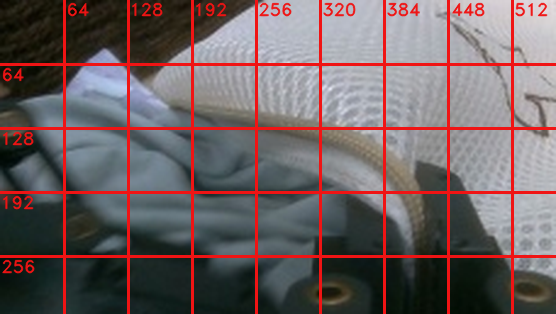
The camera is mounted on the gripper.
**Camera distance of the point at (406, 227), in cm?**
The camera is 9.0 centimetres from the point at (406, 227).

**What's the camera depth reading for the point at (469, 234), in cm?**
8.0 centimetres from the camera.

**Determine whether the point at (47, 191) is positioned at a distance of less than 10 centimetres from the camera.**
No

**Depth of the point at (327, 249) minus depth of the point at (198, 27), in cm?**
I'd say -20.6 centimetres.

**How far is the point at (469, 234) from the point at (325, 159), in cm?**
Around 3.8 centimetres.

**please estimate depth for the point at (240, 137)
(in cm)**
Close to 14.4 centimetres.

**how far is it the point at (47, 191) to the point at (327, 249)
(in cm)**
They're about 9.1 centimetres apart.

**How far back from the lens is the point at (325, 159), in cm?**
About 11.1 centimetres from the camera.

